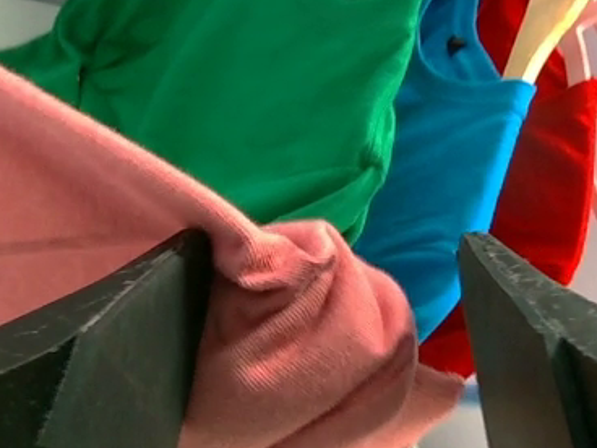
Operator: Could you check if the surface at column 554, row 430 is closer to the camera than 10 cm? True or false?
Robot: True.
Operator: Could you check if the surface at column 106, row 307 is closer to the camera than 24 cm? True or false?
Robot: True.
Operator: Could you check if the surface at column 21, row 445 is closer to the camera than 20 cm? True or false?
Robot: True.
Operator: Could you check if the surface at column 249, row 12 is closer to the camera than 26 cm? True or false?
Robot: False.
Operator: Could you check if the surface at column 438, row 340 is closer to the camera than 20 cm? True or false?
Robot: False.
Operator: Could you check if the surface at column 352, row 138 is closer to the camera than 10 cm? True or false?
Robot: False.
